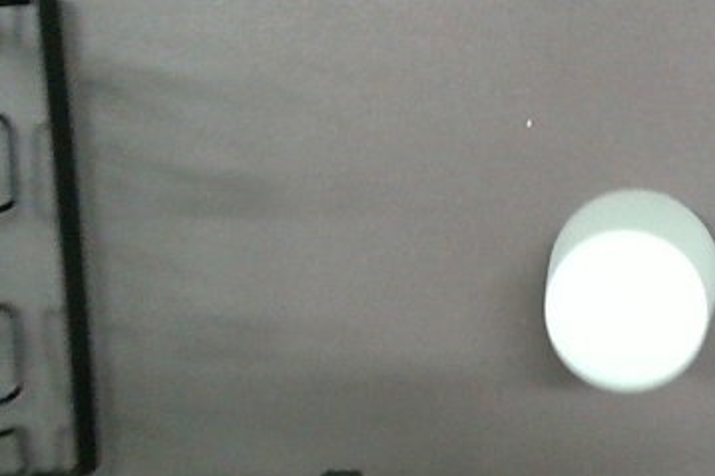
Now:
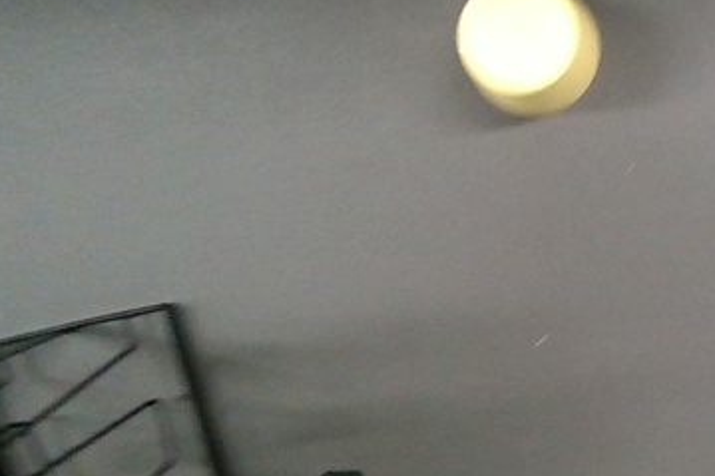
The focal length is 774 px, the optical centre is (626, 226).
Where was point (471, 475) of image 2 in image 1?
[405, 301]
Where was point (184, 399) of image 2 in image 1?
[43, 130]
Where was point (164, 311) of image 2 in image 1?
[38, 7]
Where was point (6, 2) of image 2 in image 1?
out of view
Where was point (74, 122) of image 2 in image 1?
out of view
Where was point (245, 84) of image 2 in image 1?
out of view
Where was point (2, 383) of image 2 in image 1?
out of view
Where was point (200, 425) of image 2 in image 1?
[60, 169]
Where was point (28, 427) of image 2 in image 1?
out of view
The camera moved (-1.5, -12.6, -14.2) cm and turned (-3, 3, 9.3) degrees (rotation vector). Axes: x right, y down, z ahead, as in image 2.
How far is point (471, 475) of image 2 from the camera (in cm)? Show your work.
In image 1: (405, 301)
Lens distortion: small
Corrected for the turn = (405, 301) rotated by (3, -3, -9.3) degrees = (374, 300)
Disparity in y = 300 - 475 = -175 px
Pixels from centre = 300 - 226 = 74 px
Depth = (focal length * move down - pixels from centre * move ahead) / disparity = (774 * (-12.6) - 74 * (-14.2)) / (-175) = (-9752.4 - (-1050.8)) / (-175) = -8701.6 / (-175) = 49.7 cm
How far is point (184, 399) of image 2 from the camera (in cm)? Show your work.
In image 1: (43, 130)
Lens distortion: too large to triangulate
Estimated depth: about 47.9 cm
